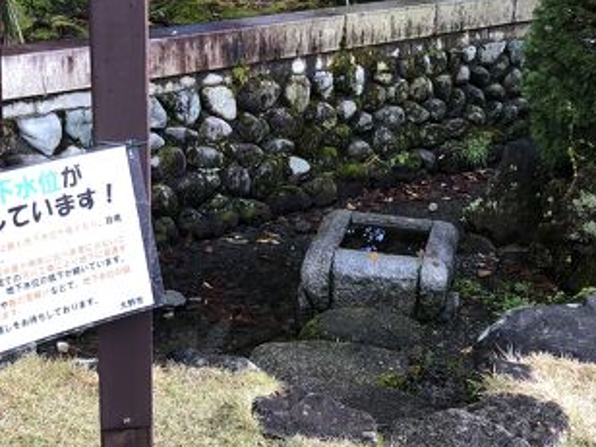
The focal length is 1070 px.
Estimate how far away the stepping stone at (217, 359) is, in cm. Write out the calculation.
Opposite edges: (168, 355), (257, 367)
True size: about 36.1 cm
Size in the image = sqrt((257 - 168)^2 + (367 - 355)^2) = 90 px
Depth = focal length * true size / size in the image = 1070 * 36.1 / 90 = 429.2 cm
